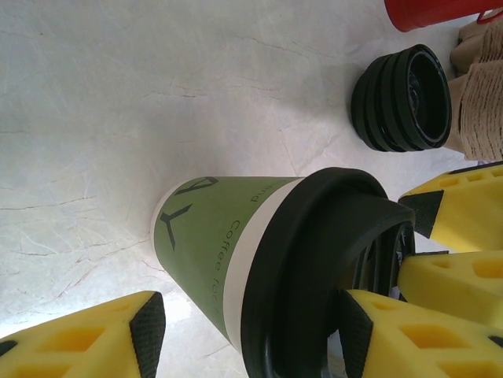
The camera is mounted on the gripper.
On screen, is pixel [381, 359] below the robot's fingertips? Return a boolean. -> True.
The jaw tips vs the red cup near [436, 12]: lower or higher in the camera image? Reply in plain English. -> The jaw tips are lower in the camera image.
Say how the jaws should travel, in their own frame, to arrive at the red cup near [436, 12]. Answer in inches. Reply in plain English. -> Using the gripper's own axes, the move from the fingertips to the red cup near [436, 12] is 7.1 inches to the right, 3.8 inches up and 10.6 inches forward.
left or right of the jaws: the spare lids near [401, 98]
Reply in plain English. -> The spare lids near [401, 98] lies to the gripper's right.
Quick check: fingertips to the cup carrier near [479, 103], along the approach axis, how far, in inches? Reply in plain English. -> Measured along the approach axis, the fingertips are short of the cup carrier near [479, 103] by 10.8 inches.
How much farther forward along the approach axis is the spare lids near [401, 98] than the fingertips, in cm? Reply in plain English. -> To be level with the spare lids near [401, 98], the gripper must still advance 18.3 centimeters.
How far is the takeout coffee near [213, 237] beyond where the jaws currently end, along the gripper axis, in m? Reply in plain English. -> The forward distance from the fingertips along the tool axis to the takeout coffee near [213, 237] is 0.031 meters.
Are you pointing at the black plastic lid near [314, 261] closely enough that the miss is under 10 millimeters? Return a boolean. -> False
